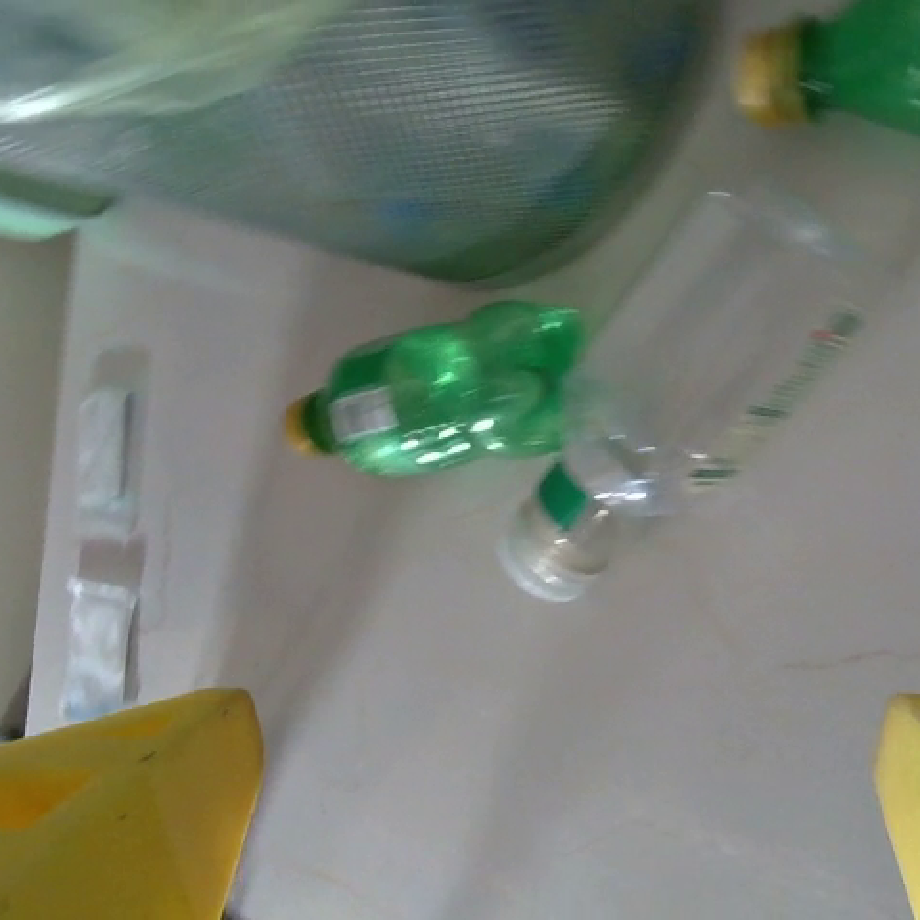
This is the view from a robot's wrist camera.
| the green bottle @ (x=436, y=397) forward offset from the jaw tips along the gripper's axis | 20 centimeters |
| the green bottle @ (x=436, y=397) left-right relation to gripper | left |
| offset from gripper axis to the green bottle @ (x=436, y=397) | 5 centimeters to the left, 4 centimeters down |
